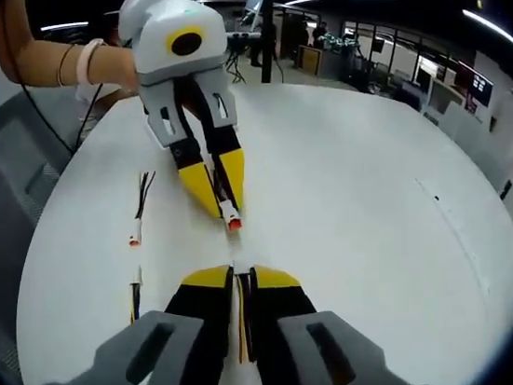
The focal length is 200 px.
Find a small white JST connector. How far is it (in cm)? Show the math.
Pixel: (231, 215)
Edge pixels: (223, 202), (237, 228)
Apparent size = √((237 − 223)² + (228 − 202)²) = 30 px
Actual size ≈ 2.4 cm
Distance from the camera = focal length × actual size ÷ apparent size = 200 × 2.4 ÷ 30 = 16.0 cm
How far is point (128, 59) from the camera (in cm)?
15.5
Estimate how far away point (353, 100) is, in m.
0.487
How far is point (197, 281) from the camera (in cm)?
8.7
